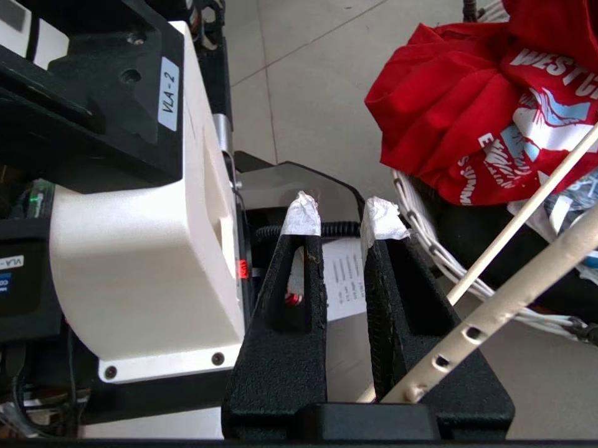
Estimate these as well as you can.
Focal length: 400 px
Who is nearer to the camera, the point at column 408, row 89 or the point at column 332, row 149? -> the point at column 408, row 89
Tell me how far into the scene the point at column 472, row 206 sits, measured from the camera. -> around 393 mm
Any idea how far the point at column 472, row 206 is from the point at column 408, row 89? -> around 131 mm
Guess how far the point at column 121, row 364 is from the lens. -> around 353 mm
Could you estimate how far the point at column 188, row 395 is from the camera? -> around 352 mm
